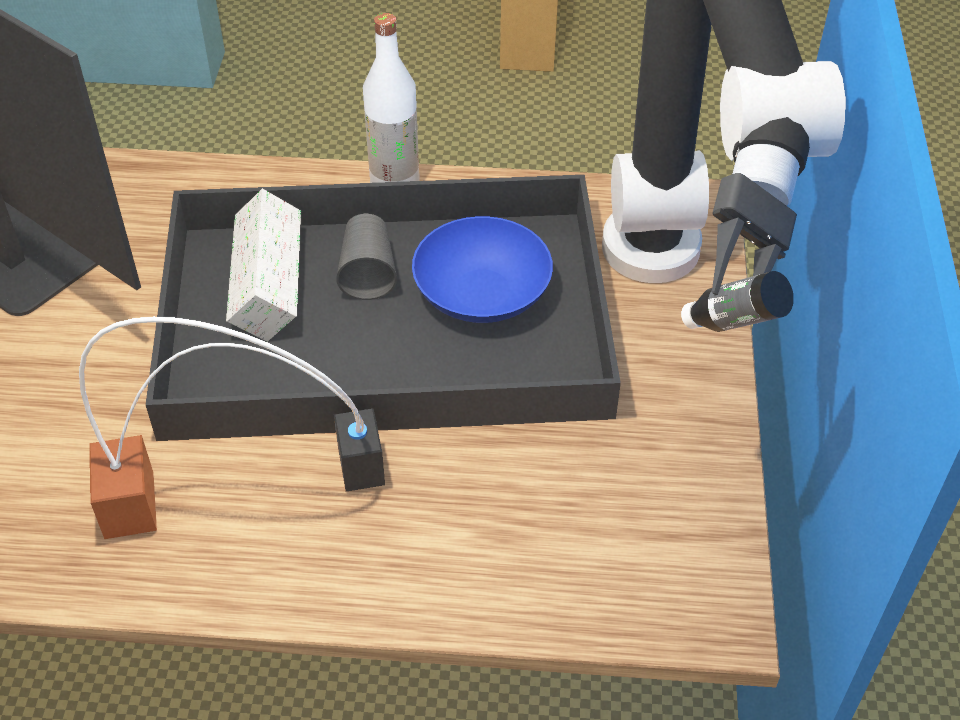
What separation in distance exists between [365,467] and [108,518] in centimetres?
31.3

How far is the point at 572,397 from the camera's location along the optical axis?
1691 millimetres

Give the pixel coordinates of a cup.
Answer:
(366, 273)

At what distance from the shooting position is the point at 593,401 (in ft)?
5.58

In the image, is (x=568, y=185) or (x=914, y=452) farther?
(x=568, y=185)

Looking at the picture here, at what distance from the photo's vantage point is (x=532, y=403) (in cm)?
169.5

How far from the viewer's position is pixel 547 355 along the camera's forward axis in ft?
5.91

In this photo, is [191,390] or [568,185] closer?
[191,390]

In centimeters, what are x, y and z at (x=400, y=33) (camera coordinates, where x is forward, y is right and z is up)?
(347.2, -21.0, 86.2)

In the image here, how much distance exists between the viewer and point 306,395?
1.66 meters

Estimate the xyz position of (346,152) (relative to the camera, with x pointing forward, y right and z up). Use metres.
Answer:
(3.158, -0.321, 0.498)

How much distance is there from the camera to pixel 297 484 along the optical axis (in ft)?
5.45

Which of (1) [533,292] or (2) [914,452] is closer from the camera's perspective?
(2) [914,452]

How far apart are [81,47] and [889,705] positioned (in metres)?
2.39

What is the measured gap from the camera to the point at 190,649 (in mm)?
2293

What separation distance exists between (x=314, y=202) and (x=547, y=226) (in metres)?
0.35

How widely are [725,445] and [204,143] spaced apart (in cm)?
188.2

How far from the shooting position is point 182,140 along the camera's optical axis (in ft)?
10.45
